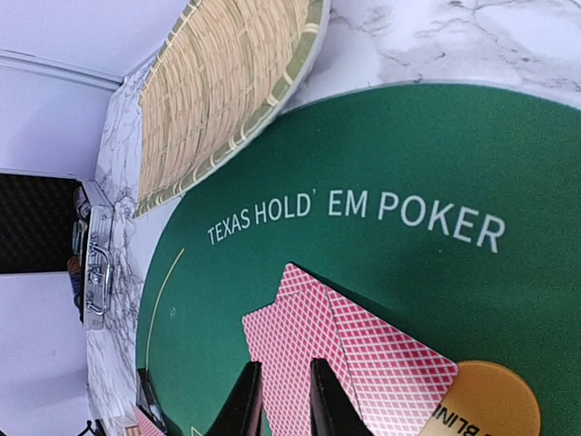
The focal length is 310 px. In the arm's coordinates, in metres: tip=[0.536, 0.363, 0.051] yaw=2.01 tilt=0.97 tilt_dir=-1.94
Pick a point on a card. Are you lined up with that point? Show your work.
Card: at (291, 331)
Going straight down, the gripper lands at: (342, 355)
Offset right in the picture ≈ -0.028 m
Offset up in the picture ≈ 0.006 m
Picture right, in the arm's axes = (cos(yaw), sin(yaw)) = (cos(2.01), sin(2.01)) = (-0.425, 0.905)
Picture up, in the arm's axes = (-sin(yaw), cos(yaw)) = (-0.905, -0.425)
Move = offset right × picture right + offset up × picture up = -0.028 × (-0.425, 0.905) + 0.006 × (-0.905, -0.425) = (0.006, -0.028) m
New position = tip + move = (0.536, 0.363) + (0.006, -0.028) = (0.542, 0.335) m
Distance to move = √(0.006² + (-0.028)²) = 0.029 m
Lined up (within 0.02 m)? 0.029 ≥ 0.02, so no
